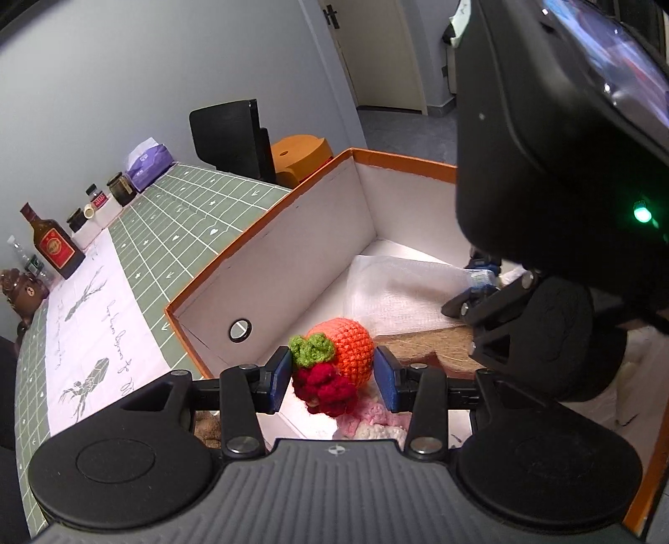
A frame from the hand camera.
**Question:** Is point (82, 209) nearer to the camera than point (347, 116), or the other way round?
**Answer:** It's point (82, 209).

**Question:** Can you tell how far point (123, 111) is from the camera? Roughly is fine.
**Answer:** That's 28 inches.

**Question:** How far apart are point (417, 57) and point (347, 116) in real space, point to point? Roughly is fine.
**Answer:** It's about 40 inches.

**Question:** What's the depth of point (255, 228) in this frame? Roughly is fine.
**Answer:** About 9 inches.

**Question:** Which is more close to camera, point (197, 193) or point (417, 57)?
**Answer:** Point (197, 193) is nearer.

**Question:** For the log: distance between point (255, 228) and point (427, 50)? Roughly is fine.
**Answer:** My estimate is 90 inches.

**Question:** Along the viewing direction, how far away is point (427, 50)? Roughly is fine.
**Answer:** Somewhere near 68 inches.

